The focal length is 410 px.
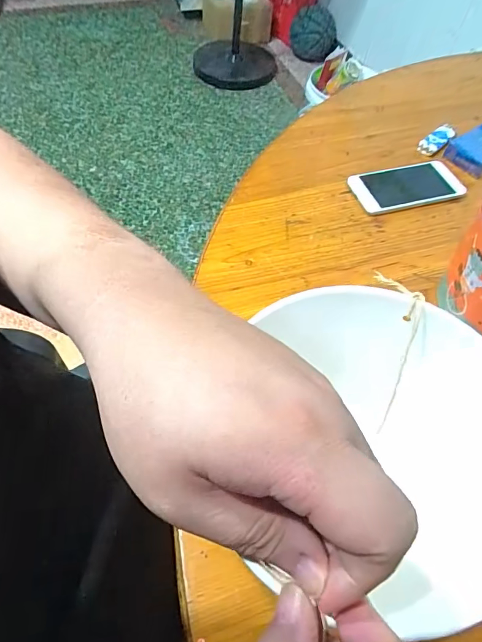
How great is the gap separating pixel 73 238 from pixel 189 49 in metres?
2.392

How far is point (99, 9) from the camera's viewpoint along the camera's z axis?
90.40 inches

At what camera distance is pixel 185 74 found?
207.9 cm

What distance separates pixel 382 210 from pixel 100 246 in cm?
37.7

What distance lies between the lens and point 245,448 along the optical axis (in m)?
0.128

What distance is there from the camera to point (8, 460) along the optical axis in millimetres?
240

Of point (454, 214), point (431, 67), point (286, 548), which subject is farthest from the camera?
point (431, 67)

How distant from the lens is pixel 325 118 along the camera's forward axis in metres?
0.571

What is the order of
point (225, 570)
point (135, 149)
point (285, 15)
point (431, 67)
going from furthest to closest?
point (285, 15), point (135, 149), point (431, 67), point (225, 570)

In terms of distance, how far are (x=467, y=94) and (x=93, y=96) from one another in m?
1.792

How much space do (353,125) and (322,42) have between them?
1.829 m

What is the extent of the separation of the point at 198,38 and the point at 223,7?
8.46 inches

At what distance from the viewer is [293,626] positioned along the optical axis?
14.6cm

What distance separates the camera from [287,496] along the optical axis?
0.421 feet

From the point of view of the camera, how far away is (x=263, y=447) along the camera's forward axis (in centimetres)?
12.8

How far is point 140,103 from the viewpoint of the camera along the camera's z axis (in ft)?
6.282

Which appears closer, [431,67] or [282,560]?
[282,560]

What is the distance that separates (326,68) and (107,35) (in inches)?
58.05

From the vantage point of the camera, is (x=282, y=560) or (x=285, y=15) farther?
(x=285, y=15)

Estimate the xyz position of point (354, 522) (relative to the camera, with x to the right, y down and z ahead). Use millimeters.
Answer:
(34, 61, 125)

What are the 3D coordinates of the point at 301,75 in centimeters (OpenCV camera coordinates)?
(31.5, -127.2, 215.0)

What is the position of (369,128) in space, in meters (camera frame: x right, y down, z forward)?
(0.175, -0.261, 0.563)
